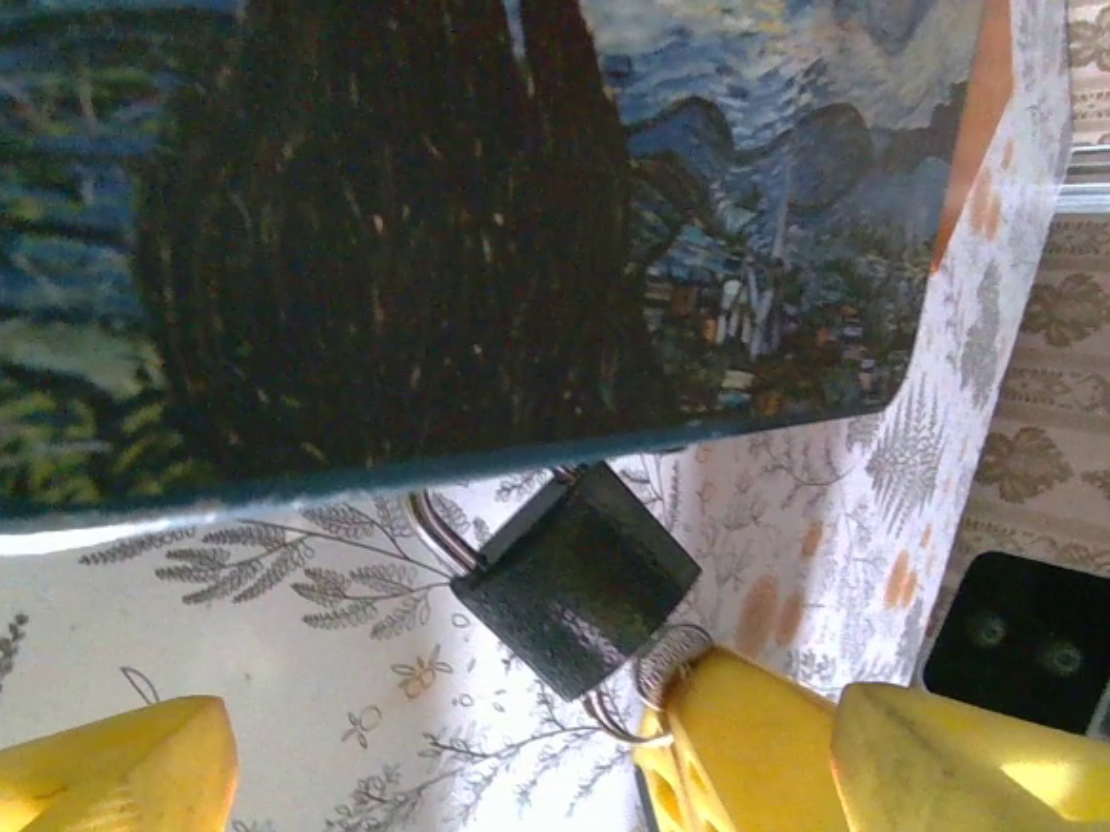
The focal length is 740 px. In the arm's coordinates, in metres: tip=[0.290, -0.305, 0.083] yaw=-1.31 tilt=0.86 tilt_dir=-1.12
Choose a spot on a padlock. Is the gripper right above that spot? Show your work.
Padlock: pixel (579, 579)
Spot straight below the gripper: (254, 574)
Error right in the image ≈ 0.019 m
Error up in the image ≈ 0.012 m
Image right, in the arm's axes = (cos(yaw), sin(yaw)) = (cos(-1.31), sin(-1.31)) = (0.258, -0.966)
Image up, in the arm's axes = (-sin(yaw), cos(yaw)) = (0.966, 0.258)
Move = error right × image right + error up × image up = 0.019 × (0.258, -0.966) + 0.012 × (0.966, 0.258) = (0.016, -0.015) m
Goal = tip + move = (0.290, -0.305) + (0.016, -0.015) = (0.306, -0.320) m
Length of the move = √(0.016² + (-0.015)²) = 0.022 m
Lined up (within 0.02 m)? 0.022 ≥ 0.02, so no
